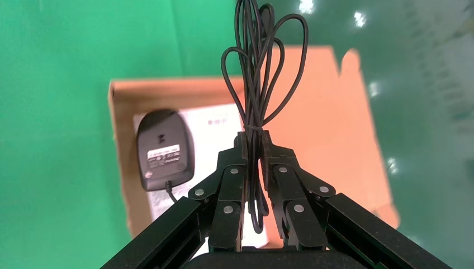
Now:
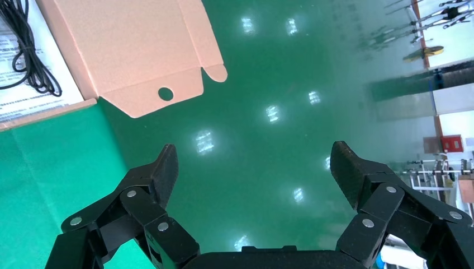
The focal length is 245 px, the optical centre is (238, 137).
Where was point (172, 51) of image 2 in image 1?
hidden
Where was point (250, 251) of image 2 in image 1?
on the gripper
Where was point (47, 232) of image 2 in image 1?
out of view
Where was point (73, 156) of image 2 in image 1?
out of view
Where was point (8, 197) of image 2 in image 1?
out of view
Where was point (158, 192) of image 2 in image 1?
on the gripper
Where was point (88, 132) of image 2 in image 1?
out of view
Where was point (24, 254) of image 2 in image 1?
out of view
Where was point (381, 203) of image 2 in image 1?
on the gripper
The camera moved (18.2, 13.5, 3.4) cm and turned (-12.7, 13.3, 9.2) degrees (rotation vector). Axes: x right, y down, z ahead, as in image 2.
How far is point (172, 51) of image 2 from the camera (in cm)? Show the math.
In image 1: hidden, so can't triangulate
Depth by eye ≈ 40.5 cm
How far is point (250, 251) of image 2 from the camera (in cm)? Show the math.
In image 1: it moves with the camera, so can't triangulate
Depth by eye ≈ 6.9 cm
